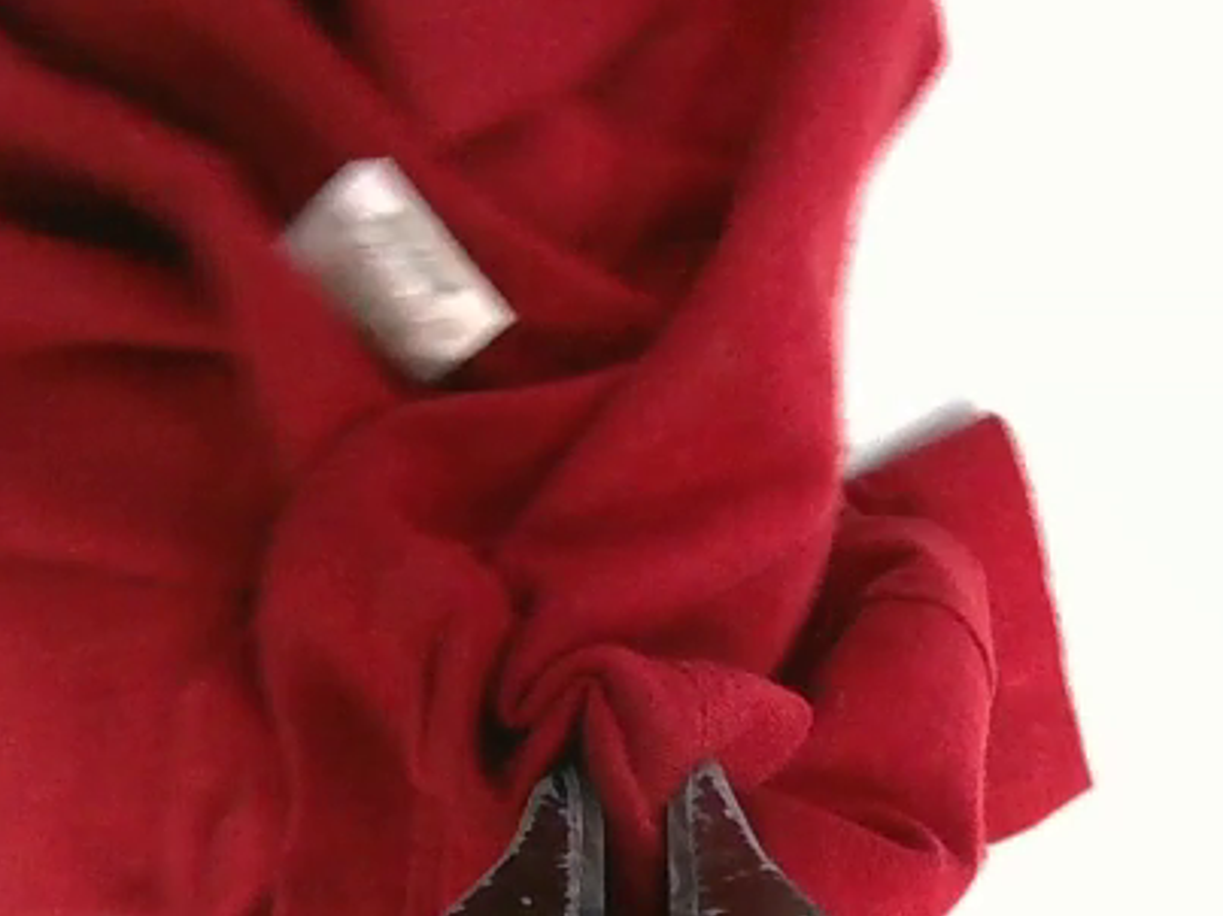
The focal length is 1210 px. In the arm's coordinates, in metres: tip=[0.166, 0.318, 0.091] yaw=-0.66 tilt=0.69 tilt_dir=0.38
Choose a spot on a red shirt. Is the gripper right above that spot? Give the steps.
Red shirt: pixel (669, 729)
Where the gripper would land: (463, 592)
Error right in the image ≈ 0.000 m
Error up in the image ≈ 0.008 m (as if seen from straight overhead; perspective puts the point's pixel below the landing spot)
Image right, in the arm's axes = (cos(yaw), sin(yaw)) = (cos(-0.66), sin(-0.66)) = (0.790, -0.613)
Image up, in the arm's axes = (-sin(yaw), cos(yaw)) = (0.613, 0.790)
Move = error right × image right + error up × image up = 0.000 × (0.790, -0.613) + 0.008 × (0.613, 0.790) = (0.005, 0.006) m
Target = tip + move = (0.166, 0.318) + (0.005, 0.006) = (0.171, 0.324) m
Distance to move = √(0.005² + 0.006²) = 0.008 m
Lined up (within 0.02 m)? 0.008 < 0.02, so yes
